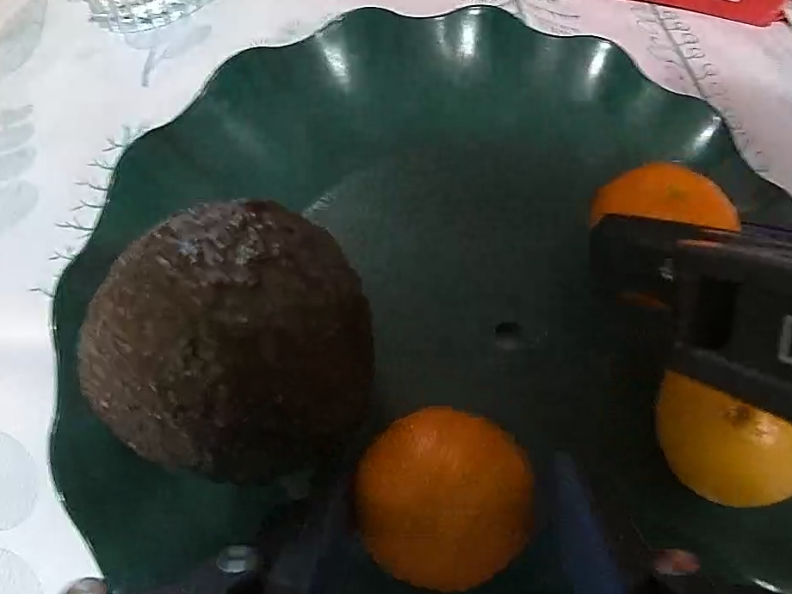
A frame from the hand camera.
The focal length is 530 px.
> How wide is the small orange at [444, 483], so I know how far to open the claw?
3.7cm.
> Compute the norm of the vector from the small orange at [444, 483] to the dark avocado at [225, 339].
4.9cm.
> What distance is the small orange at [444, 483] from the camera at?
10.0cm.
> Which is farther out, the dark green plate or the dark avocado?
The dark green plate.
